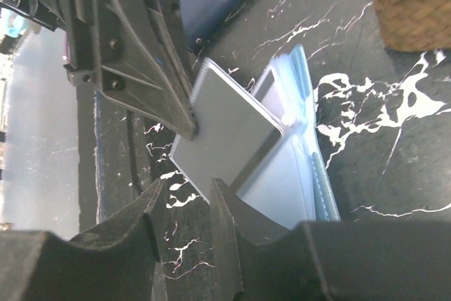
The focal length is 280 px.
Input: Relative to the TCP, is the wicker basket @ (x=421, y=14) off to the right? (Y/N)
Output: Y
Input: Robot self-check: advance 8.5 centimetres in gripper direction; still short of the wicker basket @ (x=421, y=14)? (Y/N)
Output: N
